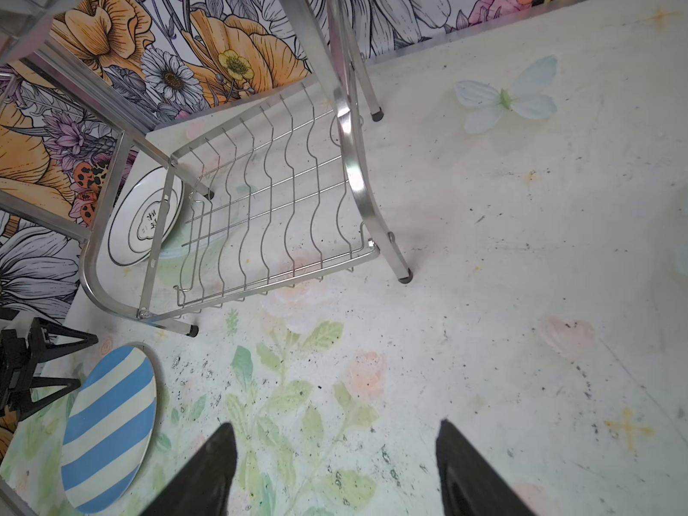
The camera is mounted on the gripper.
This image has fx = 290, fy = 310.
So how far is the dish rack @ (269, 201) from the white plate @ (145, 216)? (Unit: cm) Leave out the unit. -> 30.7
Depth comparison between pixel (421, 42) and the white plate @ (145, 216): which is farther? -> white plate @ (145, 216)
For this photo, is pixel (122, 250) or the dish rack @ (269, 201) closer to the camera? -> dish rack @ (269, 201)
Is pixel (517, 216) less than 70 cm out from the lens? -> yes
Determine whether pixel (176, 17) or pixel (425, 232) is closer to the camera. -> pixel (425, 232)
